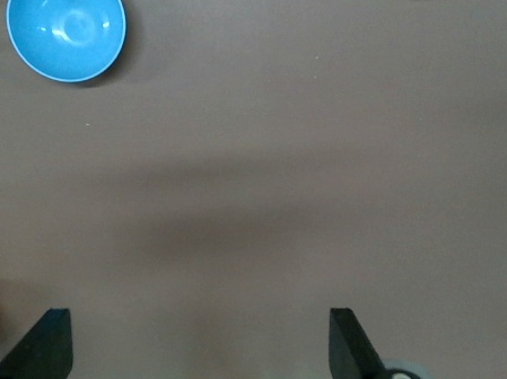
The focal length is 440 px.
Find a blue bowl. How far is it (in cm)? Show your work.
Pixel: (66, 15)
Edges: (7, 20), (124, 20)
Size in pixels = 124 − 7 = 117 px
Real size ≈ 13.0 cm
Distance from the camera = focal length × real size / size in pixels = 440 × 13.0 / 117 = 48.9 cm
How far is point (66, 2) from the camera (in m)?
0.522
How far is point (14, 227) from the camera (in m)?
0.595
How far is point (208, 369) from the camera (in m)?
0.650
